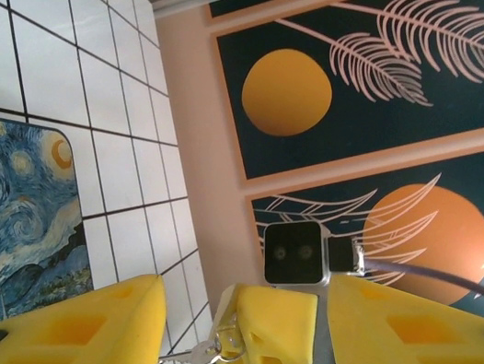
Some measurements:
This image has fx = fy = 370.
the key at pixel (204,354) distance (gripper tips) (centimeters) = 8.3
